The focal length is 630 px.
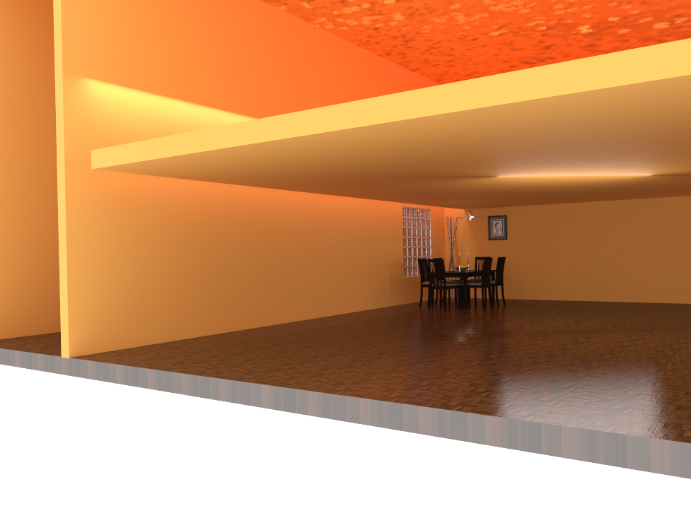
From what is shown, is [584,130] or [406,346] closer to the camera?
[584,130]

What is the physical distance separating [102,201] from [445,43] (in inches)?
241

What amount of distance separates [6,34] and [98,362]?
14.4 feet

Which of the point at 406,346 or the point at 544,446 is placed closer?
the point at 544,446

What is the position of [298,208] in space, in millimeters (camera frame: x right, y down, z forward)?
(-651, -700, 8619)

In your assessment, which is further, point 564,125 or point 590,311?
point 590,311

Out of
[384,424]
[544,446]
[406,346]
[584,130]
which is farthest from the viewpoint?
[406,346]

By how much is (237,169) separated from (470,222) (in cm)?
716

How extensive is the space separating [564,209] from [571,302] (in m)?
1.64

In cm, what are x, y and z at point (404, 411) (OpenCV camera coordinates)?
(36, 92, 380)

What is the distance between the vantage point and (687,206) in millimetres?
9956

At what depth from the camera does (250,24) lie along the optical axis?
7879 mm

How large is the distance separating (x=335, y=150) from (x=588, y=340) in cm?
330

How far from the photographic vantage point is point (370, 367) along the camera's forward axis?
5.04m

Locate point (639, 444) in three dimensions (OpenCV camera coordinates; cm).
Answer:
(143, 90, 306)

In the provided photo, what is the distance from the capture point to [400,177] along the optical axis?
6.70 meters

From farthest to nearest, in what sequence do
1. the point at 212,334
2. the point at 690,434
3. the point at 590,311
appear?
the point at 590,311
the point at 212,334
the point at 690,434

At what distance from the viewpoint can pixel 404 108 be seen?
3756 millimetres

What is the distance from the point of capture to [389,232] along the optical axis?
1062 cm

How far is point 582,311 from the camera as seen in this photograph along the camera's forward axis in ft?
30.0

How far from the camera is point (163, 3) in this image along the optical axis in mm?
6764

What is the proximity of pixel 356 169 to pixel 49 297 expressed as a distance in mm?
4401

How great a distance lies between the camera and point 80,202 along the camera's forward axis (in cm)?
594
